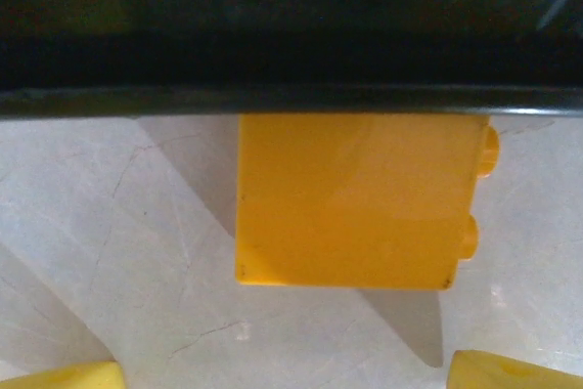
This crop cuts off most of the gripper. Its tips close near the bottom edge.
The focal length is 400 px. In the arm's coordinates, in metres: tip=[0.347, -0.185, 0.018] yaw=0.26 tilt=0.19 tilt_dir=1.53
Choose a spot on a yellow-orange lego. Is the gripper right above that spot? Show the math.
Yellow-orange lego: pixel (353, 200)
Going straight down, the gripper lands at: (283, 372)
Offset right in the picture ≈ 0.011 m
Offset up in the picture ≈ 0.045 m
Picture right, in the arm's axes = (cos(yaw), sin(yaw)) = (cos(0.26), sin(0.26)) = (0.966, 0.257)
Picture up, in the arm's axes = (-sin(yaw), cos(yaw)) = (-0.257, 0.966)
Move = offset right × picture right + offset up × picture up = 0.011 × (0.966, 0.257) + 0.045 × (-0.257, 0.966) = (-0.001, 0.046) m
Target = tip + move = (0.347, -0.185) + (-0.001, 0.046) = (0.346, -0.139) m
Length of the move = √((-0.001)² + 0.046²) = 0.046 m
Lined up (within 0.02 m)? 0.046 ≥ 0.02, so no
